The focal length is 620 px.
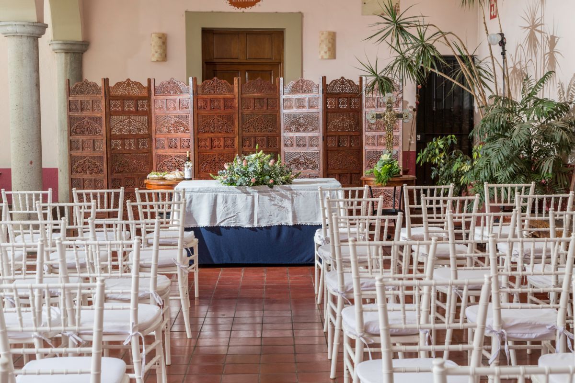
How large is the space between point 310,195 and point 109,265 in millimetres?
3099

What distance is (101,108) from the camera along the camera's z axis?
877 cm

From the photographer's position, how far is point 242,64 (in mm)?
10586

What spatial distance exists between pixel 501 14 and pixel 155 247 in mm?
7512

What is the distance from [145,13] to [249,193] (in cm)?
535

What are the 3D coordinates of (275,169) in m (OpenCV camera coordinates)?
(-0.12, -0.22, 6.16)

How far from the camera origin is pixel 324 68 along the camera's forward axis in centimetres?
1030

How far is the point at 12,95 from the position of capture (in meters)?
7.59

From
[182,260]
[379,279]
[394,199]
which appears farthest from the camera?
[394,199]

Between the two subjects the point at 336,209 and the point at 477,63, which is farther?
the point at 477,63

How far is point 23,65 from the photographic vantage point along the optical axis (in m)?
7.50

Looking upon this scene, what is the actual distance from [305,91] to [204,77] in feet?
7.54

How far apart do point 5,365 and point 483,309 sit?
149cm

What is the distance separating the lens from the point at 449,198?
4457 mm

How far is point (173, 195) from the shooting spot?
5379mm

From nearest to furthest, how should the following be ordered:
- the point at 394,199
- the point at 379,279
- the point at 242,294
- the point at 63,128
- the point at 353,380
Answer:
the point at 379,279, the point at 353,380, the point at 242,294, the point at 394,199, the point at 63,128

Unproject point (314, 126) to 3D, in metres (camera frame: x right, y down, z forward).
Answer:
(0.38, -0.95, 8.91)

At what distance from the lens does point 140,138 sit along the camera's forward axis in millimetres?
8938

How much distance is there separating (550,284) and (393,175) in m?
4.70

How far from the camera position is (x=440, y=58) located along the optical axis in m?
7.26

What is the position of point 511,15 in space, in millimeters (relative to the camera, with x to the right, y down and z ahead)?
(3115, -2449, 8578)

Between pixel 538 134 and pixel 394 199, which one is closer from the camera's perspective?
pixel 538 134

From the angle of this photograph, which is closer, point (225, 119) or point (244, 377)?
point (244, 377)
